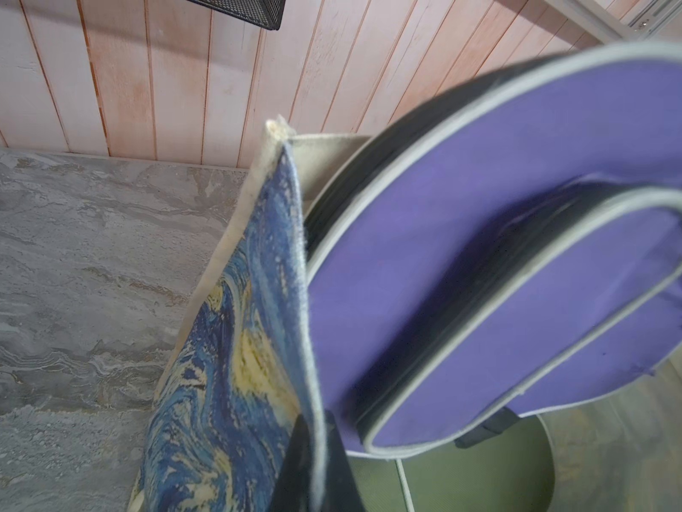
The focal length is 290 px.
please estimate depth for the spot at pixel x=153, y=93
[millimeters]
Close to 382mm.
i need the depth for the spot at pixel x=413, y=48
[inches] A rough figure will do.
Somewhere near 19in.
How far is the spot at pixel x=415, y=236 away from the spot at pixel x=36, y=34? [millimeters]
That's roughly 472mm.
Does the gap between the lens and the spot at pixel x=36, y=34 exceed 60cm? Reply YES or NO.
NO
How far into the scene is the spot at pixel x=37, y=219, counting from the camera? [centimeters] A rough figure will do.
The camera is 31cm from the spot at pixel x=37, y=219.
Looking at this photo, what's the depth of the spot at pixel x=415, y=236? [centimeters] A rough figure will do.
The spot at pixel x=415, y=236 sits about 9cm away.
